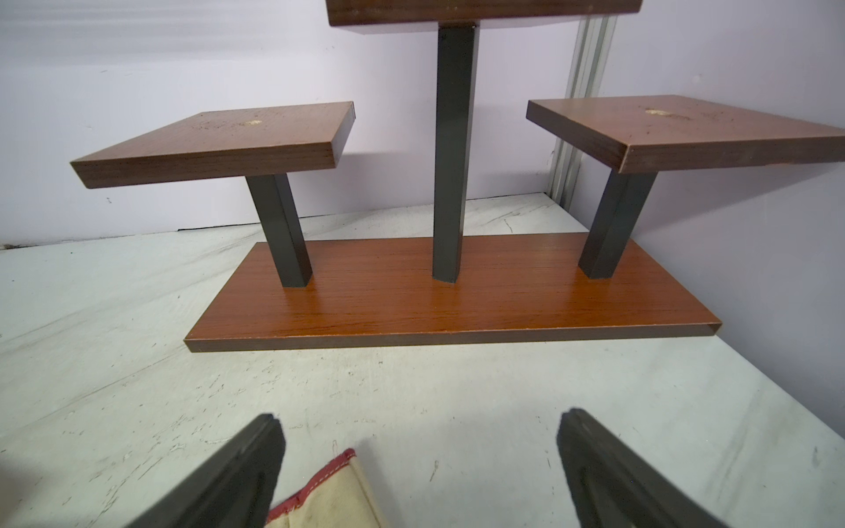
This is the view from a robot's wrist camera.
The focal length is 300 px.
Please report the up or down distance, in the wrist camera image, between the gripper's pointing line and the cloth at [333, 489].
Around 9.3 centimetres down, I think.
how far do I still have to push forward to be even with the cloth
Around 3.1 centimetres to go.
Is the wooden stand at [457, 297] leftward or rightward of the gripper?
Hmm, right.
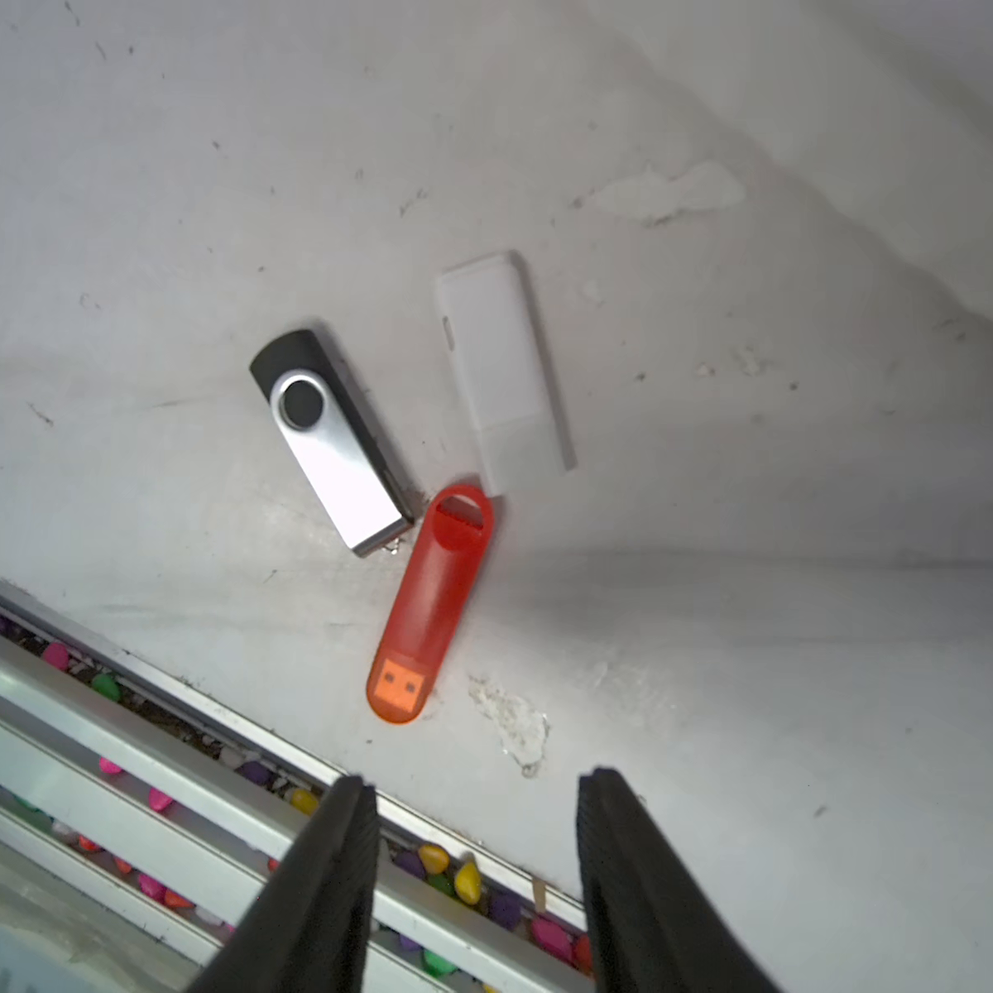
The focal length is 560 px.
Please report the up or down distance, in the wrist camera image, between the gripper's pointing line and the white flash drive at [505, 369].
Around 5.2 centimetres up, I think.
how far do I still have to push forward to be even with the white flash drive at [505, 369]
Around 6.7 centimetres to go.
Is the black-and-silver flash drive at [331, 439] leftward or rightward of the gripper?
Hmm, left.
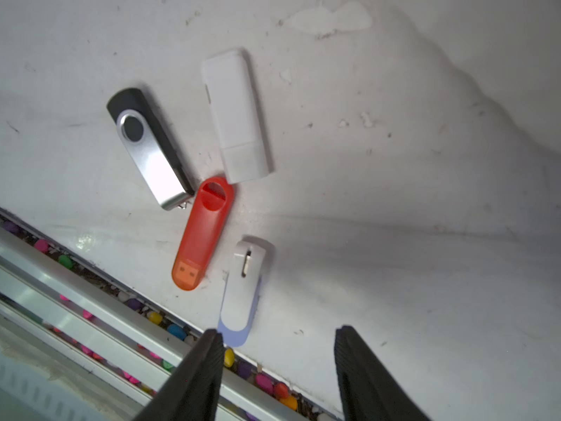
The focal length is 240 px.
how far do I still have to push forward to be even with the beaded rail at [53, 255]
Around 7.8 centimetres to go.
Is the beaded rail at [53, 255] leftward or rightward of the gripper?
Hmm, left.
